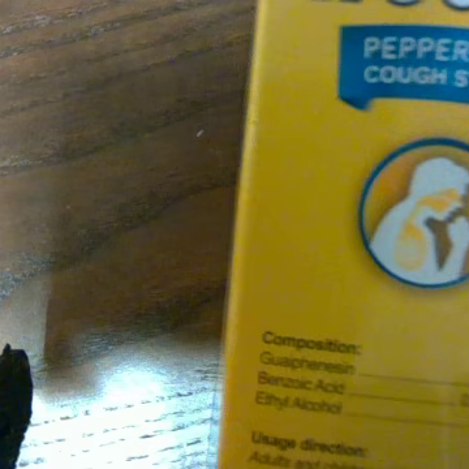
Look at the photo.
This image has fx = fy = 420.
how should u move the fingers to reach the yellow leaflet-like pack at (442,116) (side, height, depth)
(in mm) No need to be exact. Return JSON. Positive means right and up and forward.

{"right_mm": 25, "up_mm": 64, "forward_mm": -26}

